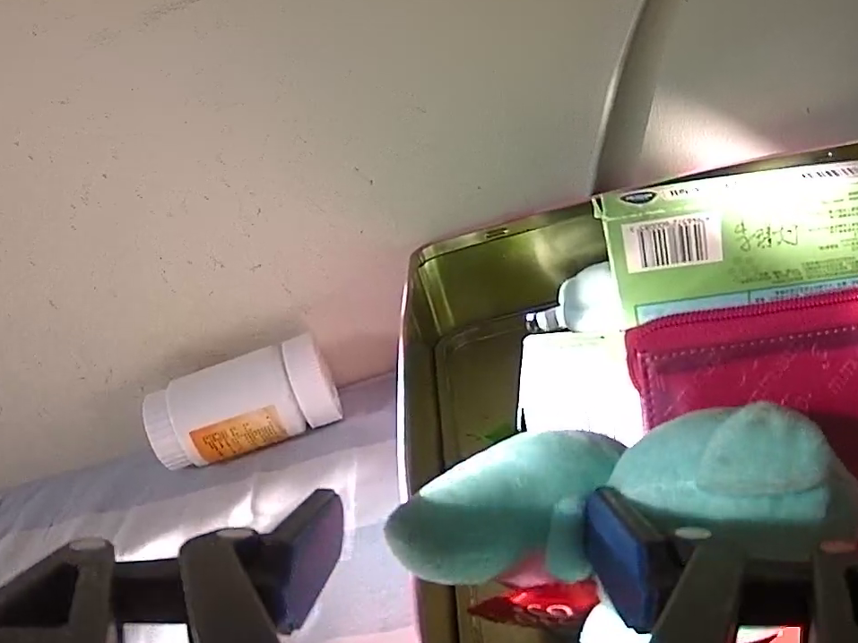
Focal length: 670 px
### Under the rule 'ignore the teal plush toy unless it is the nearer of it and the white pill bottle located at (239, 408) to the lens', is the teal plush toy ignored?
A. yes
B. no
B

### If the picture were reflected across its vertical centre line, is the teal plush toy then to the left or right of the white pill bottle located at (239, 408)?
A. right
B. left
B

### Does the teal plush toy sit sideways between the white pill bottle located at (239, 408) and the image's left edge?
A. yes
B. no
B

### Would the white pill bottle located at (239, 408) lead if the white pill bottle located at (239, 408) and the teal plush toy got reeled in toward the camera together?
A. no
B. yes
A

